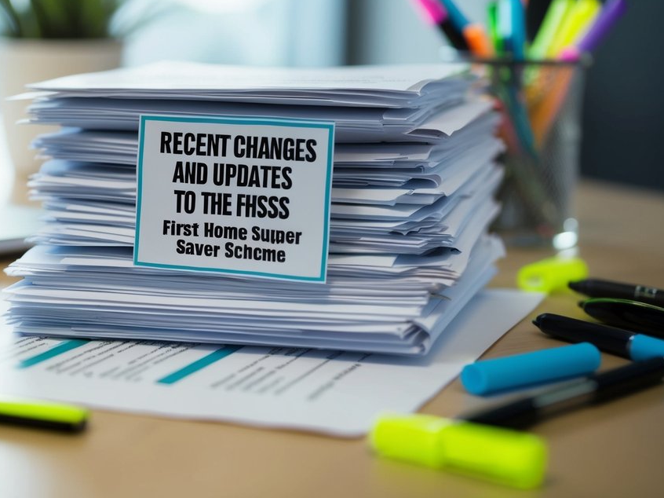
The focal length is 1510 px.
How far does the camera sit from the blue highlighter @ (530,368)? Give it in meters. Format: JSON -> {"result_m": 0.680}
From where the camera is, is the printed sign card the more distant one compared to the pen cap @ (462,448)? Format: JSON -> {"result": true}
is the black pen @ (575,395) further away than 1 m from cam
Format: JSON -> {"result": false}
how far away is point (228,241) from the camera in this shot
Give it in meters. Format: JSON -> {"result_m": 0.742}
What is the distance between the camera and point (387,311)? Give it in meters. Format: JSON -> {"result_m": 0.711}
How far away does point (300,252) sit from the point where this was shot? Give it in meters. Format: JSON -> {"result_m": 0.726}
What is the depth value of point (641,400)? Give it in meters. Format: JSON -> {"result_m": 0.685}
